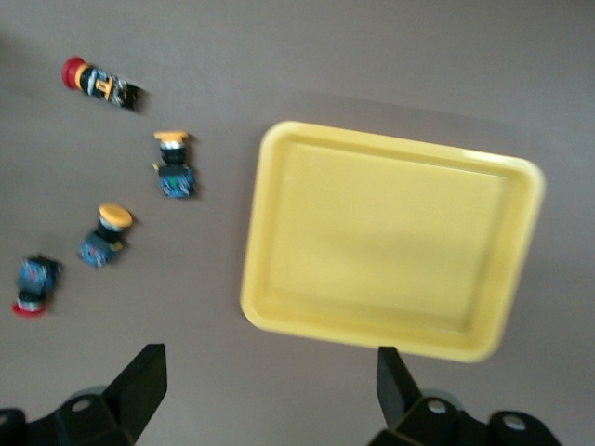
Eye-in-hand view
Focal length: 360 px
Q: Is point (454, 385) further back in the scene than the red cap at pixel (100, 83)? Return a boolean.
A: true
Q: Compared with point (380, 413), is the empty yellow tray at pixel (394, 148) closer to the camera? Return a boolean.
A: true
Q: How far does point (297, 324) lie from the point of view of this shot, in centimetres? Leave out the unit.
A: 47.6
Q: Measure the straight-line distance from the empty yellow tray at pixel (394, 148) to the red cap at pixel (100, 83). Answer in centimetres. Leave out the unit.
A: 34.7
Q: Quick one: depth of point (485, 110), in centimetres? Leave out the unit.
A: 42.8
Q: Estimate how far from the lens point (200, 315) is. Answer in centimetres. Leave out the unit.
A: 50.2
